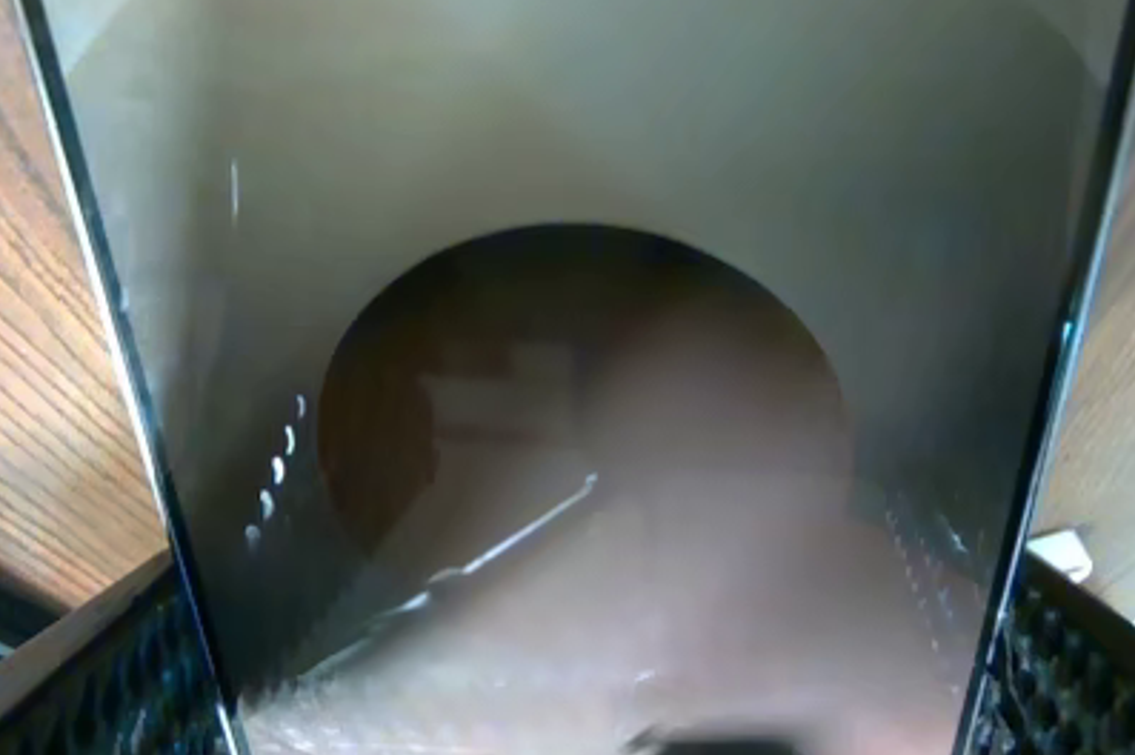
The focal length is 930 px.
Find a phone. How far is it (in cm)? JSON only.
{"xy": [587, 112], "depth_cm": 6.8}
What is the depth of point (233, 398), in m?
0.08
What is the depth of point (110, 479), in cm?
30.6
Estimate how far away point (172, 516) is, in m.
0.08
